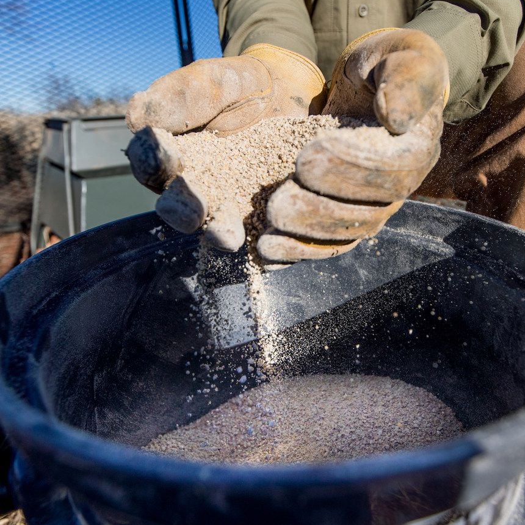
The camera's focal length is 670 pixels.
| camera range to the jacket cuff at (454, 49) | 47.5 cm |
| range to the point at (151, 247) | 44.1 cm |
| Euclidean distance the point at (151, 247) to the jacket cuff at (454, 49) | 25.2 cm |
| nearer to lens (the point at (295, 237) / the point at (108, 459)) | the point at (108, 459) |
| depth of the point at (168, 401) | 46.6 cm |
